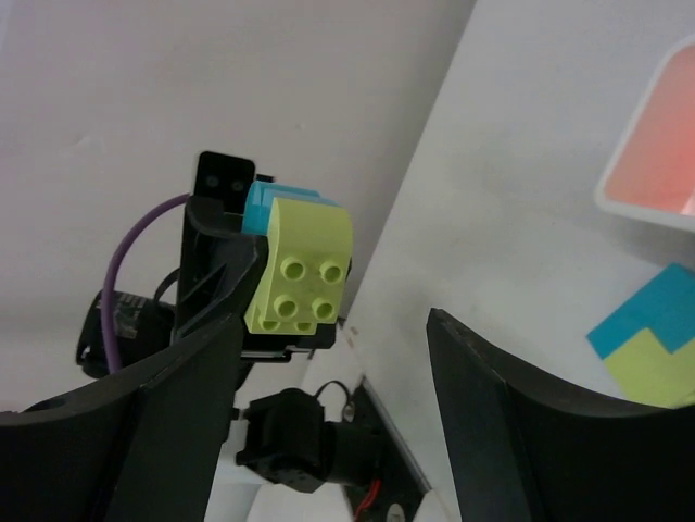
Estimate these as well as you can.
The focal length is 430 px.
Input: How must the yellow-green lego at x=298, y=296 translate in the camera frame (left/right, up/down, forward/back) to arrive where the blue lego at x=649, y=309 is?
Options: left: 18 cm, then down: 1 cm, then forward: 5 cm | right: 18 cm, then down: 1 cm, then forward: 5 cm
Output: right: 18 cm, then down: 1 cm, then forward: 5 cm
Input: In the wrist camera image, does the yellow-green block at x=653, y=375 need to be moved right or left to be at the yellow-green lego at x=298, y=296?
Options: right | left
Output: left
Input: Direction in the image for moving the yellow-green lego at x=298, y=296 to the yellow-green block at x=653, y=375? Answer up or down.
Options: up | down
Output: down
